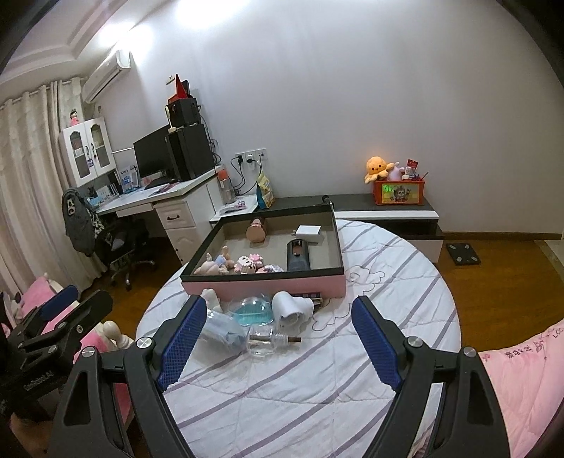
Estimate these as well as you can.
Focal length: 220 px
Input: closer to camera: the spot at pixel (167, 375) or the spot at pixel (123, 240)? Use a full sentence.
Output: Of the spot at pixel (123, 240) and the spot at pixel (167, 375), the one nearer the lens is the spot at pixel (167, 375).
Input: Give me the difference in range between the spot at pixel (267, 180) and the spot at pixel (232, 242), the first being farther. Answer in meters. Use a full sentence.
Output: The camera's distance to the spot at pixel (267, 180) is greater than its distance to the spot at pixel (232, 242) by 0.99 meters.
Input: What's the camera depth reading for the spot at pixel (108, 231), in meters? Use a full sentence.
Output: As far as I can tell, the spot at pixel (108, 231) is 1.48 meters from the camera.
Input: Is distance camera to the spot at pixel (296, 215) smaller than 0.7 meters? (Y/N)
Output: Y
Input: Distance of the spot at pixel (216, 151) from the lens, in meters? Use a full sentence.
Output: From the lens, the spot at pixel (216, 151) is about 1.56 meters away.
Input: What is the distance between the spot at pixel (296, 215) and the spot at pixel (123, 240), measured point to point, in meters? Use a full sentence.
Output: In the real scene, the spot at pixel (296, 215) and the spot at pixel (123, 240) are separated by 1.77 meters, point to point.
